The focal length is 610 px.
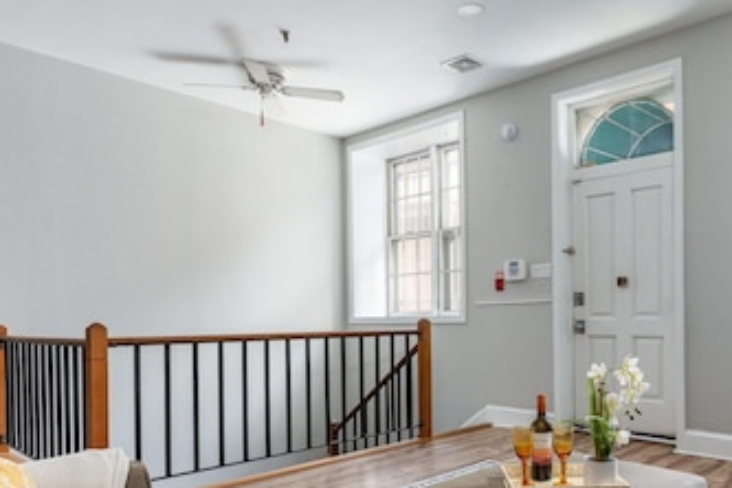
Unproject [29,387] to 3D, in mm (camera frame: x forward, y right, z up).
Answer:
(4162, -2067, -941)

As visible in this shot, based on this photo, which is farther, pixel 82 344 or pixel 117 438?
pixel 117 438

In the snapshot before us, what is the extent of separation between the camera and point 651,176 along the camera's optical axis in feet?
13.3

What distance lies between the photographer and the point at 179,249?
5394 mm

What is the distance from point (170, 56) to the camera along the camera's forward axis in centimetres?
478

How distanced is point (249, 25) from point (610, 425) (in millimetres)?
3451

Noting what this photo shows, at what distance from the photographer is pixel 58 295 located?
15.8ft

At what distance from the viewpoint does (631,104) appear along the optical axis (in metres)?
4.34

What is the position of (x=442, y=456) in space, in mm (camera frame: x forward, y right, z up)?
(3824, 512, -1399)

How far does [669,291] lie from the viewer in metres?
3.83

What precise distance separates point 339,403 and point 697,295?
3.62 m

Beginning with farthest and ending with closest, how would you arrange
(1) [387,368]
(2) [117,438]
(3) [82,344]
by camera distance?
(1) [387,368], (2) [117,438], (3) [82,344]

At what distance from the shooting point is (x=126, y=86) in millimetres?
5245

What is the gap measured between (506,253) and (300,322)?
2227 mm

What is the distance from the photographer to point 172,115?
214 inches

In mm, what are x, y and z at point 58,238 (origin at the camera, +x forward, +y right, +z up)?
(4846, -2141, -7)

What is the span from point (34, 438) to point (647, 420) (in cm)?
402

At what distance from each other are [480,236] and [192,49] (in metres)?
2.50

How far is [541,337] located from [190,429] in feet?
10.1

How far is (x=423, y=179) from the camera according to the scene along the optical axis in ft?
19.9

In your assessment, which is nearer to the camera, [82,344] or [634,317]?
[82,344]

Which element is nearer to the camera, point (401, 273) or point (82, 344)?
point (82, 344)

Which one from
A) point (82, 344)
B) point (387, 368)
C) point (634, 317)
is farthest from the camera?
point (387, 368)
